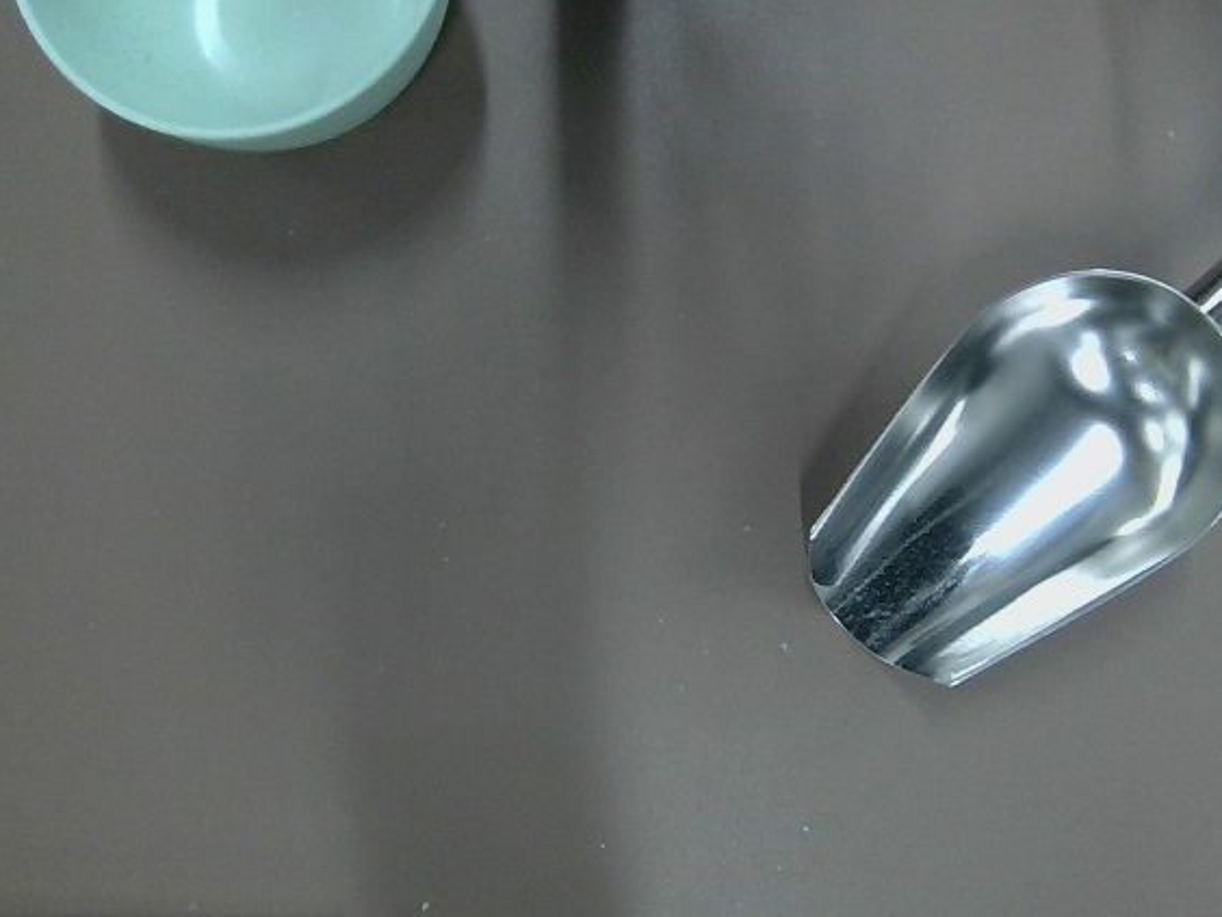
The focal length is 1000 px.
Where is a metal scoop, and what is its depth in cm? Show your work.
Pixel: (1038, 473)
Opposite edges: (1056, 279), (1202, 535)
Apparent size = √((1202 - 1056)² + (535 - 279)²) = 295 px
Actual size ≈ 9.4 cm
Depth = focal length × actual size / apparent size = 1000 × 9.4 / 295 = 31.9 cm
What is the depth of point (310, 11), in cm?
34.4
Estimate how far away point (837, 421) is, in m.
0.349
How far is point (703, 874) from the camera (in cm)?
34.8
